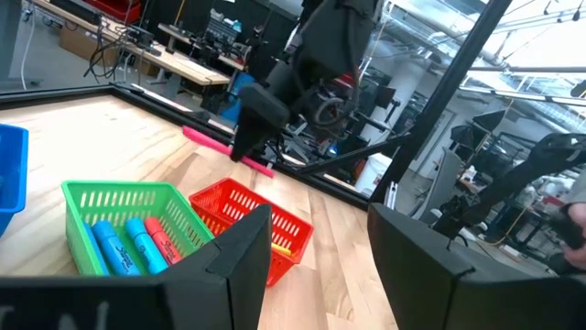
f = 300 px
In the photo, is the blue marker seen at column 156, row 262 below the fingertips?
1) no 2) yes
2) yes
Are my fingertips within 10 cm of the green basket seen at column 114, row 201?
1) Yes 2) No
2) No
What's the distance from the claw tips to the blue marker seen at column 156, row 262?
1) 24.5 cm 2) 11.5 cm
1) 24.5 cm
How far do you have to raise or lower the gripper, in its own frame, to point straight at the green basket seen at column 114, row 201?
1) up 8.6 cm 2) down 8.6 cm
2) down 8.6 cm
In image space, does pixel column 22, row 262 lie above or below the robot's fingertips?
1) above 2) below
2) below
